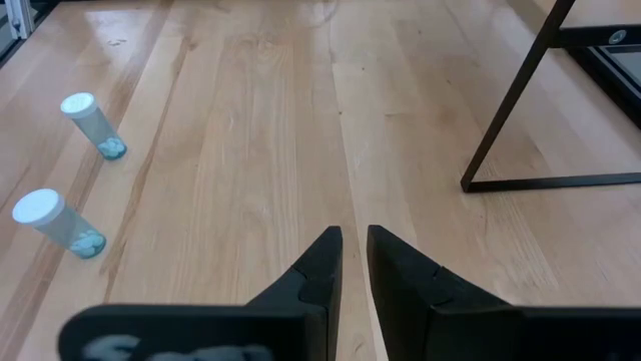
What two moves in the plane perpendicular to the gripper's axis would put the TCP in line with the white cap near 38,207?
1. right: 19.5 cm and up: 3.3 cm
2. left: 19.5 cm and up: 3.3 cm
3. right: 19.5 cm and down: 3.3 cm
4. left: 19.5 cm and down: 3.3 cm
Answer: 4
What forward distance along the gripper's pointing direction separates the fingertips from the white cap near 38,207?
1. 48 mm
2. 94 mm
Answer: 2
